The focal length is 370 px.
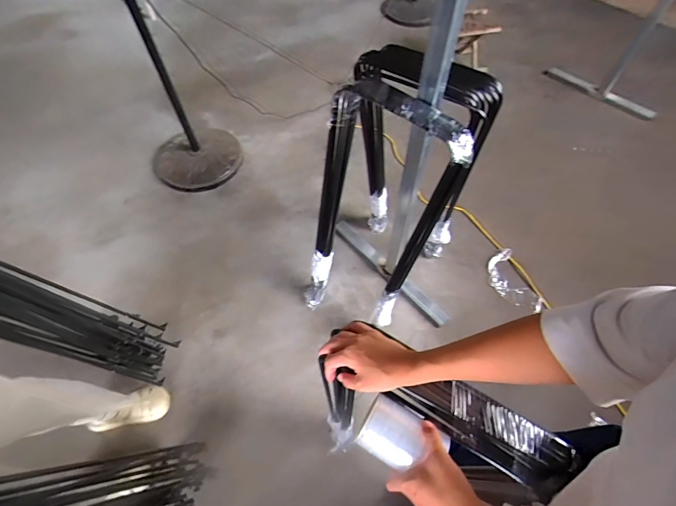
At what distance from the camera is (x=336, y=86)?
7.412ft

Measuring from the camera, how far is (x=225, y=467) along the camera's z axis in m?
1.138

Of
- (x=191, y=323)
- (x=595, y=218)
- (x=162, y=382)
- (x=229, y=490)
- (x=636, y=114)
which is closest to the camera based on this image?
(x=229, y=490)

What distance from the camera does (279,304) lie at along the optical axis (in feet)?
4.792

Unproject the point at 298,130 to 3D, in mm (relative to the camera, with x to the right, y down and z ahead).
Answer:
(-209, -652, 1968)

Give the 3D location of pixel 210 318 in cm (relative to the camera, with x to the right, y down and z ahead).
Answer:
(-47.8, 24.6, 139.1)

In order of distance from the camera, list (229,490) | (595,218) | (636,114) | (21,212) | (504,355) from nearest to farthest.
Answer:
(504,355) → (229,490) → (21,212) → (595,218) → (636,114)

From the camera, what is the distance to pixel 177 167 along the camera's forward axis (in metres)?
1.782

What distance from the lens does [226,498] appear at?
3.605ft

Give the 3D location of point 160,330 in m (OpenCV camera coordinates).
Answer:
(-0.618, 0.272, 1.298)

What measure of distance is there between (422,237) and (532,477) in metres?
0.655

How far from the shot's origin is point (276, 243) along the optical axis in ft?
5.452

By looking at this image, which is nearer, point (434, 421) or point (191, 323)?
point (434, 421)

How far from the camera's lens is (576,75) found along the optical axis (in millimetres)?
2224

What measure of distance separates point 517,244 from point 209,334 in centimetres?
137.0

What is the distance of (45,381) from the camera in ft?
2.990

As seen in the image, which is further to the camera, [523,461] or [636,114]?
[636,114]

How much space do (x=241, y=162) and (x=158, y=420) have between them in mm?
1188

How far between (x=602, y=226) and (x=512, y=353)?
1.750m

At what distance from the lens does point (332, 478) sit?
45.54 inches

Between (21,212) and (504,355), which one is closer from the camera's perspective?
(504,355)

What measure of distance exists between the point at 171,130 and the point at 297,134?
2.235 feet

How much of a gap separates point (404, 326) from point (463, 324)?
0.225 m
